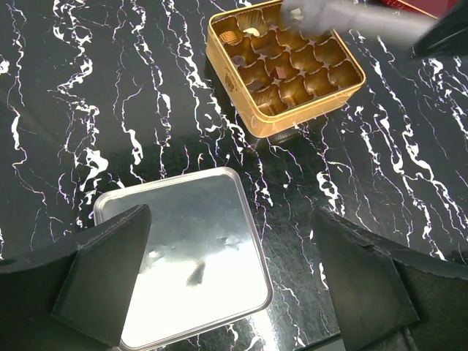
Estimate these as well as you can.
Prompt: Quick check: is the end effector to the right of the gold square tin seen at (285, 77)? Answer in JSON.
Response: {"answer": false}

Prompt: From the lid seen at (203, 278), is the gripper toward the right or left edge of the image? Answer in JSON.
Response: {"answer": "right"}

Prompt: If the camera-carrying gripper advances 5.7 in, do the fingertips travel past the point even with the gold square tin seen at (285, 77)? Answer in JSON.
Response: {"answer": false}

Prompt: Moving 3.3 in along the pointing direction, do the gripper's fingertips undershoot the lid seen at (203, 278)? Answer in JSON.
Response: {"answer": false}

